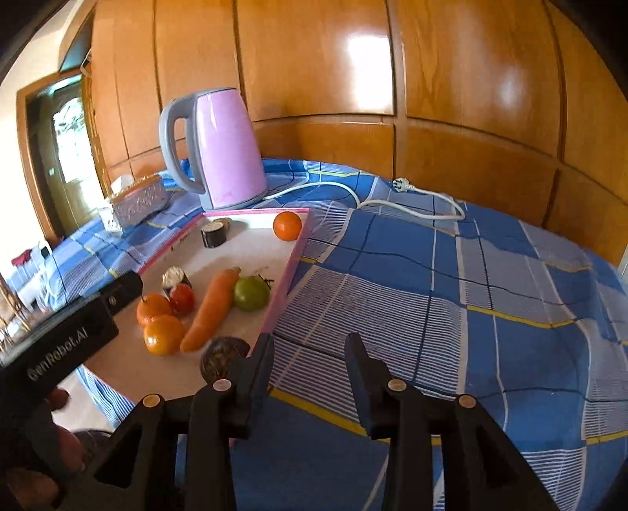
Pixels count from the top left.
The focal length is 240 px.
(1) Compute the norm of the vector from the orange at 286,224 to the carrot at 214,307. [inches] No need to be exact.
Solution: about 6 in
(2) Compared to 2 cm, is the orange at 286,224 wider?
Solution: yes
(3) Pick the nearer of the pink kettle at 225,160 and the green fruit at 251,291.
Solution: the green fruit
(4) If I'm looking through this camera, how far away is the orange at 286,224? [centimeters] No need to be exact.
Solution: about 30 cm
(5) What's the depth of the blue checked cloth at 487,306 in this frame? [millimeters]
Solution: about 211 mm
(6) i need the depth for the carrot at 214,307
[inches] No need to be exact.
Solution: about 8 in
